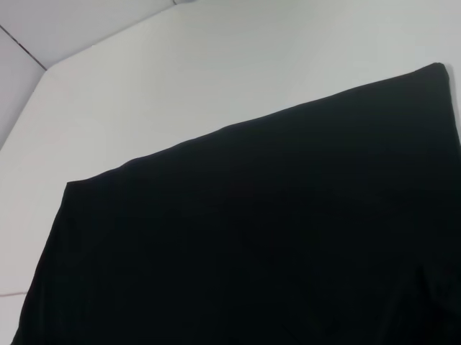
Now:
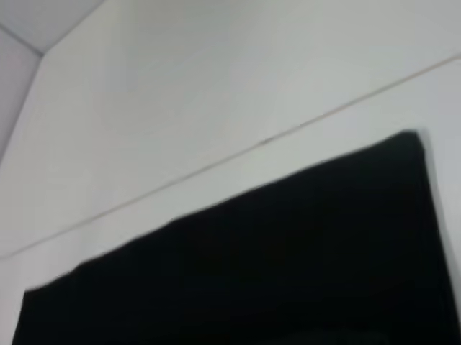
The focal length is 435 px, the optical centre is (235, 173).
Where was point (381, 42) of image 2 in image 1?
out of view
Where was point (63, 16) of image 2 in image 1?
[79, 31]
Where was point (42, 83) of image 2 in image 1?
[44, 97]
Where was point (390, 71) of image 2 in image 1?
out of view
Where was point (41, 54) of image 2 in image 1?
[46, 64]
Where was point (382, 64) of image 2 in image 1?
out of view
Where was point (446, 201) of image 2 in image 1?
out of view
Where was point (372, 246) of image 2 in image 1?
out of view
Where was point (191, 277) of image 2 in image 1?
out of view
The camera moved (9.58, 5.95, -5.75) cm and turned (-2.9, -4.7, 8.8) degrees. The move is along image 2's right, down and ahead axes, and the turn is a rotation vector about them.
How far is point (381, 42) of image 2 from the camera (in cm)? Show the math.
In image 1: out of view, so can't triangulate
Estimated depth: about 38.9 cm
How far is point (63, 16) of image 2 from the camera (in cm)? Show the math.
In image 1: (79, 31)
Lens distortion: small
Corrected for the turn = (79, 31) rotated by (2.9, 4.7, -8.8) degrees = (95, 33)
Parallax in x = 95 - 63 = 32 px
Pixels from centre = 95 - 235 = -140 px
Depth = (focal length * move right - pixels from centre * move ahead) / parallax = (435 * 9.58 - (-140) * (-5.75)) / 32 = (4167.3 - 805) / 32 = 3362.3 / 32 = 105.1 cm
